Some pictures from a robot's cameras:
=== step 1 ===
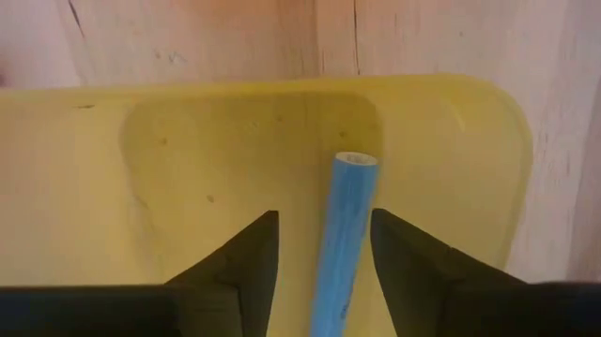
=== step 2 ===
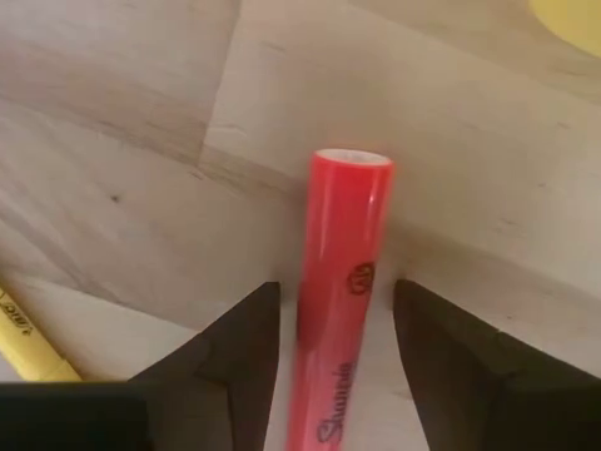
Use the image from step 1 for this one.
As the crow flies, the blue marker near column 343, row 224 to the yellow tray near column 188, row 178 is 7 centimetres.
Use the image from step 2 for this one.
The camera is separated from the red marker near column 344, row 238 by 9 centimetres.
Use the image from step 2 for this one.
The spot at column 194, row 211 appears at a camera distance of 11 centimetres.
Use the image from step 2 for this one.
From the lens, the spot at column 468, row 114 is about 9 centimetres away.
